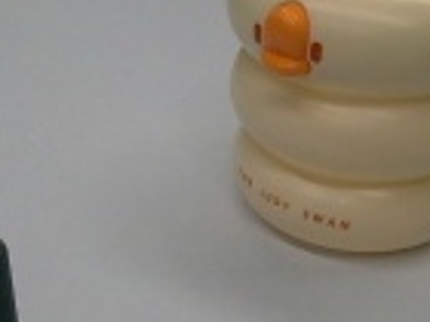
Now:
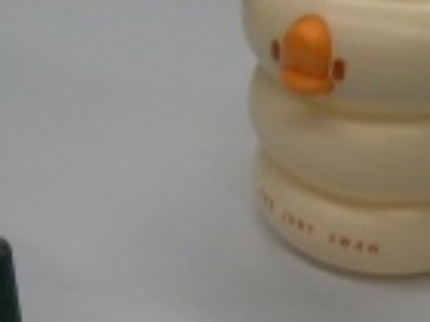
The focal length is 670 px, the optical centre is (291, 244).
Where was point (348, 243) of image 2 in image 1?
[321, 220]
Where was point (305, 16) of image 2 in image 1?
[286, 1]
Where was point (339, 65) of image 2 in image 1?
[316, 48]
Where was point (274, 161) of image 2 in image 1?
[254, 141]
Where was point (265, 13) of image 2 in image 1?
out of view
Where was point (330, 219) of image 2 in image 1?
[305, 196]
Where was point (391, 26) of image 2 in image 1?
[366, 12]
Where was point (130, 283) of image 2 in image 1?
[112, 254]
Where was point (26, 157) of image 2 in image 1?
[12, 135]
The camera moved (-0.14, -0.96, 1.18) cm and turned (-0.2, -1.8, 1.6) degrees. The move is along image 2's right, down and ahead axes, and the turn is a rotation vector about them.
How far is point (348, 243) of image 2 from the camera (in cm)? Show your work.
Same point in image 1: (321, 220)
Lens distortion: small
Without the rotation = (321, 220) rotated by (0.2, 1.8, -1.6) degrees = (341, 216)
Shift in y = 216 − 243 = -27 px
Pixels from centre = 216 − 244 = -28 px
Depth = (focal length × move down − pixels from centre × move ahead) ÷ shift = (670 × (-0.96) − (-28) × 1.18) ÷ (-27) = (-643.2 − (-33.04)) ÷ (-27) = -610.16 ÷ (-27) = 22.6 cm
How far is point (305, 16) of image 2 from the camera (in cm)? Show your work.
Same point in image 1: (286, 1)
Lens distortion: small
Without the rotation = (286, 1) rotated by (0.2, 1.8, -1.6) degrees = (300, -2)
Shift in y = -2 − 16 = -18 px
Pixels from centre = -2 − 244 = -246 px
Depth = (focal length × move down − pixels from centre × move ahead) ÷ shift = (670 × (-0.96) − (-246) × 1.18) ÷ (-18) = (-643.2 − (-290.28)) ÷ (-18) = -352.92 ÷ (-18) = 19.6 cm
